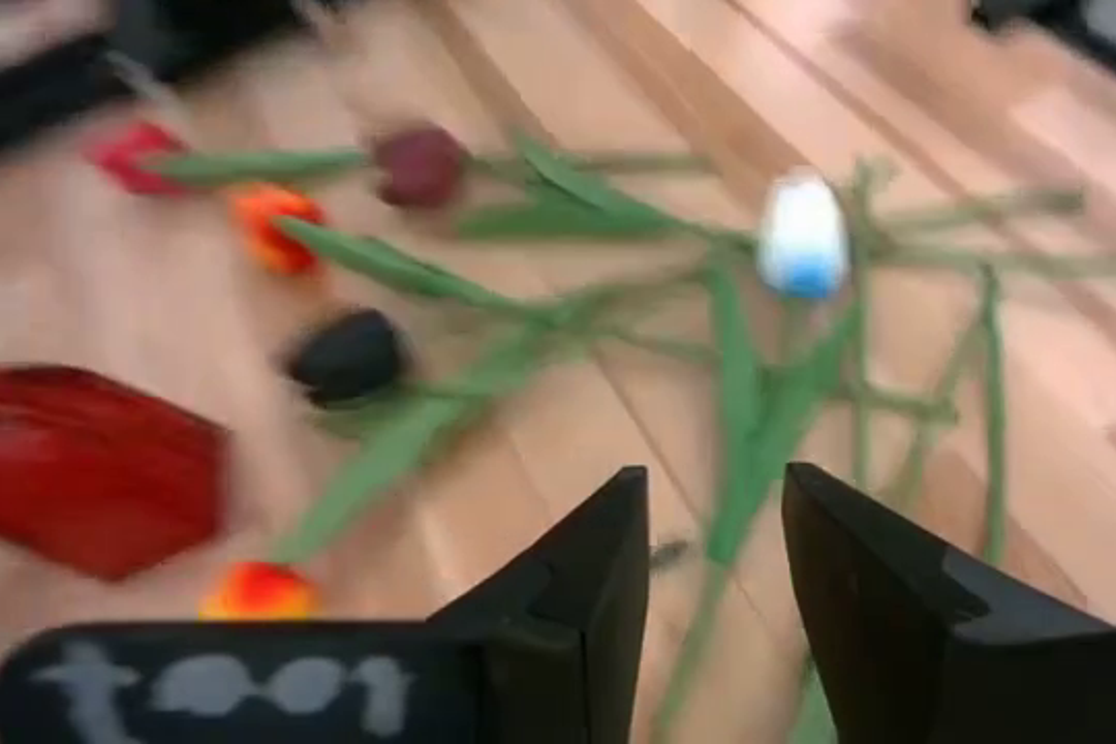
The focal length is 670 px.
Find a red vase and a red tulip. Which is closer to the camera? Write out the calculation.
Red vase: pixel (108, 457), depth ≈ 21.8 cm
Red tulip: pixel (145, 141), depth ≈ 33.8 cm
Depths: 21.8 < 33.8
Answer: red vase
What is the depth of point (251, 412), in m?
0.28
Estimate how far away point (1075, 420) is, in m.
0.23
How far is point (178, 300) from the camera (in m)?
0.32
